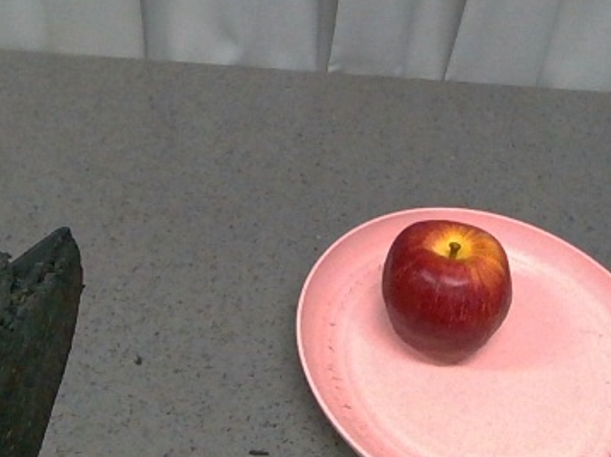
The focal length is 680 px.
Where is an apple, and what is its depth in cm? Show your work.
Pixel: (448, 287)
Opposite edges: (446, 220), (446, 362)
Size in pixels = 362 − 220 = 142 px
True size ≈ 8.5 cm
Depth = focal length × true size / size in pixels = 680 × 8.5 / 142 = 40.7 cm
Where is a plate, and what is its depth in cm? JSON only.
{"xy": [552, 408], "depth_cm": 39.9}
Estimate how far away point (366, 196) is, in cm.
56.9
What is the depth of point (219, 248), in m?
0.509
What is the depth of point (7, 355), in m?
0.077
